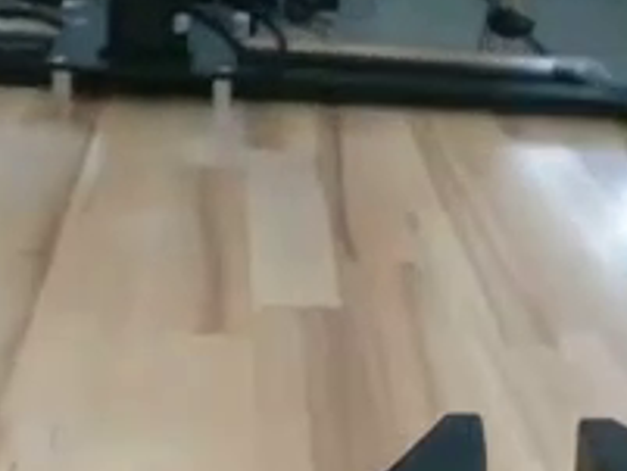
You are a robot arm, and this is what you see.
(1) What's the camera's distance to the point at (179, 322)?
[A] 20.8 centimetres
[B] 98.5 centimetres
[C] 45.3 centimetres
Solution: [C] 45.3 centimetres
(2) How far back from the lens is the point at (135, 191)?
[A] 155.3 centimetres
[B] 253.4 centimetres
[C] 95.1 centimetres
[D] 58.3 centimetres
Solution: [D] 58.3 centimetres
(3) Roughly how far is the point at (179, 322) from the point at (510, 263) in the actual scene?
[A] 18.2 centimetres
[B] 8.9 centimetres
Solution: [A] 18.2 centimetres
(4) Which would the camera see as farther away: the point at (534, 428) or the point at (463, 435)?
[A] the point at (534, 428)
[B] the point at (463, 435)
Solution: [A] the point at (534, 428)
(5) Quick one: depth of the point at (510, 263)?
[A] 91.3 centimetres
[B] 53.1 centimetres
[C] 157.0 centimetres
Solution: [B] 53.1 centimetres
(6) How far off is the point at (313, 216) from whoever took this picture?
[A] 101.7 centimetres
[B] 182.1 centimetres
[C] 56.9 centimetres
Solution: [C] 56.9 centimetres
